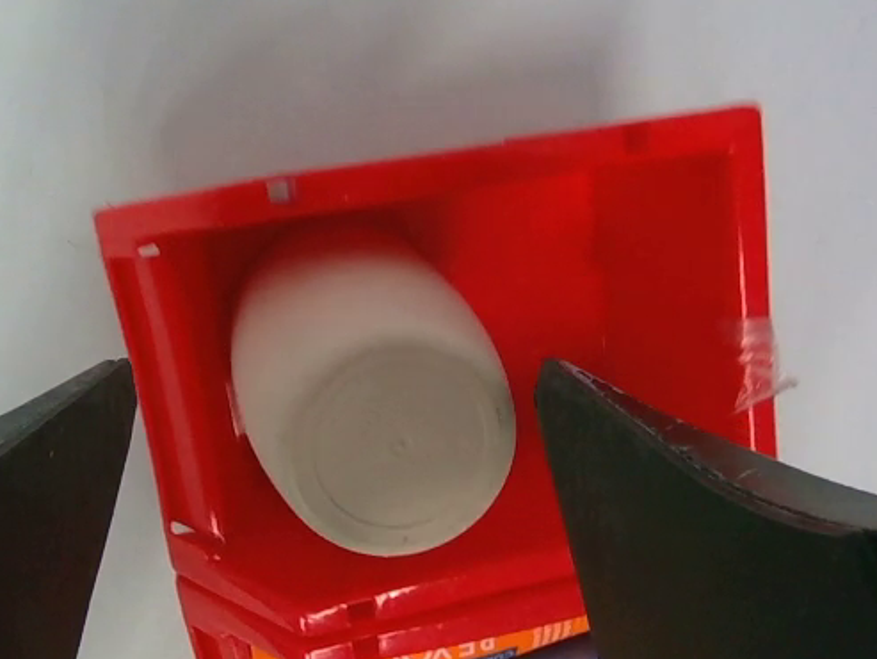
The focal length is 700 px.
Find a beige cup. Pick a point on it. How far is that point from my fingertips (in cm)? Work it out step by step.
Where the fingertips would meet: at (333, 372), depth ≈ 14.9 cm
Beige cup: at (372, 387), depth ≈ 14.2 cm
Forward = object depth − fingertip depth = 14.2 − 14.9 = -0.7 cm
Right of the fingertips ≈ 0.8 cm
Down from the fingertips ≈ 0.2 cm
Distance = √(forward² + right² + down²) = √((-0.7)² + 0.8² + 0.2²) = 1.1 cm
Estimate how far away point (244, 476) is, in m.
0.222
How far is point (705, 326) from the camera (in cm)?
19.6
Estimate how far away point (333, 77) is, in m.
0.237
